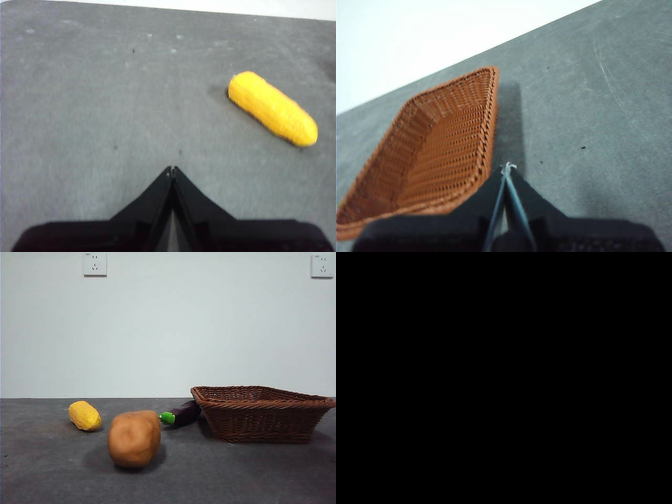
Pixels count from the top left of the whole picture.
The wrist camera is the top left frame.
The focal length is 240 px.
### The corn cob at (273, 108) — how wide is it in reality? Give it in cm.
4.6 centimetres.

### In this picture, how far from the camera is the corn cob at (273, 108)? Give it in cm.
29.3 centimetres.

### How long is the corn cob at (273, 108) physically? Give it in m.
0.135 metres.

